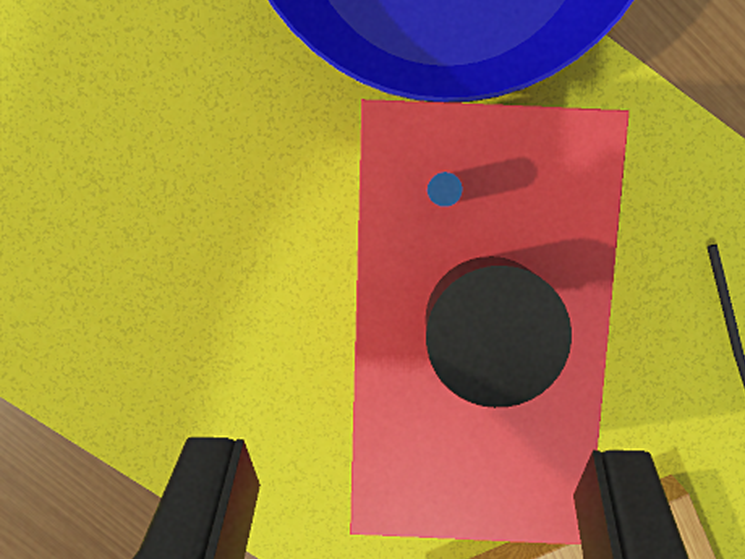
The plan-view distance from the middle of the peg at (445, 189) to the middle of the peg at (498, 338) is 3.6 cm.
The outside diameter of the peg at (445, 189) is 0.8 cm.
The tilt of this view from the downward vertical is 9 deg.
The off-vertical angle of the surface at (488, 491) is 90 deg.
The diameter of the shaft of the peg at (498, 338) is 3.4 cm.
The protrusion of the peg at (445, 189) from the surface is 1.9 cm.
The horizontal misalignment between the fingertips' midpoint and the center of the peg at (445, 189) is 5.4 cm.
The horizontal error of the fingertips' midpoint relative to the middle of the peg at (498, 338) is 2.7 cm.
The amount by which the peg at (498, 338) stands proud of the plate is 2.1 cm.
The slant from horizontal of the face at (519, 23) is 0 deg.
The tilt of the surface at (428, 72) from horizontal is 45 deg.
